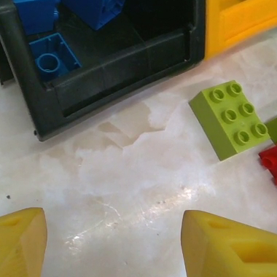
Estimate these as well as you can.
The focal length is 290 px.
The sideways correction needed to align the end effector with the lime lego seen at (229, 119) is seventy-five millimetres to the right.
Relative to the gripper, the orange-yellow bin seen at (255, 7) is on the right.
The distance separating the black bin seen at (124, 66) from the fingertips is ninety-two millimetres.
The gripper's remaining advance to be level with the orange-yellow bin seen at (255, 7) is one hundred fifty-two millimetres.
